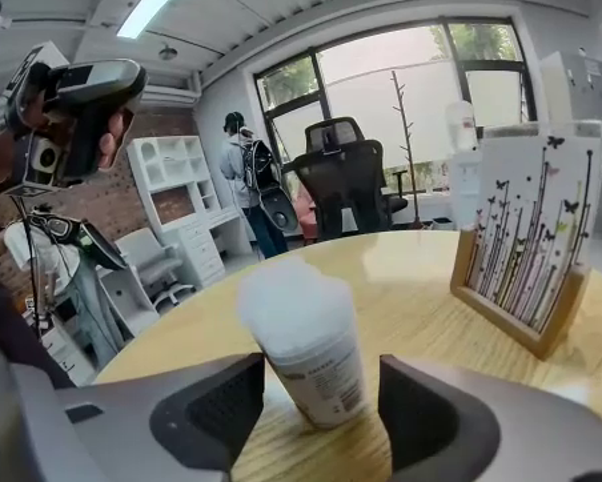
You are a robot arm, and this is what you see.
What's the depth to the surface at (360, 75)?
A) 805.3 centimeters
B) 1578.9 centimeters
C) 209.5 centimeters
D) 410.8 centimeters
C
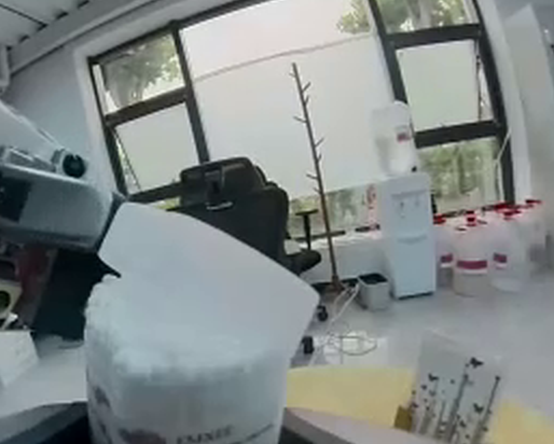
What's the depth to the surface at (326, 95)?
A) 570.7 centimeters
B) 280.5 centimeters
B
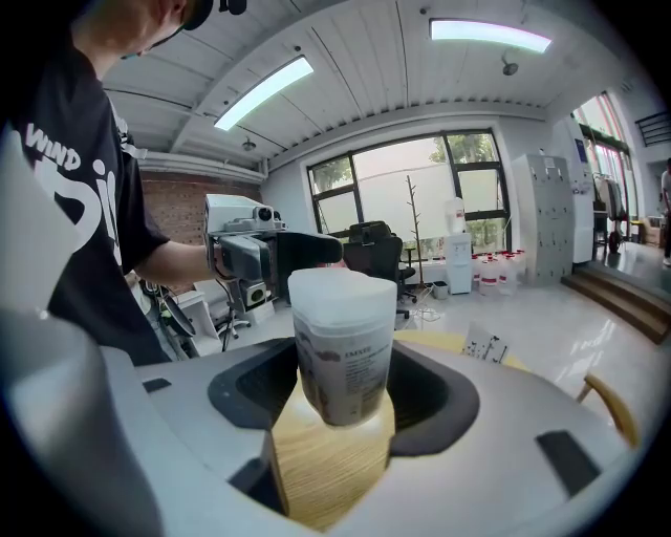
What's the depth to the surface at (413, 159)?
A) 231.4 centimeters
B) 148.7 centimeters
A
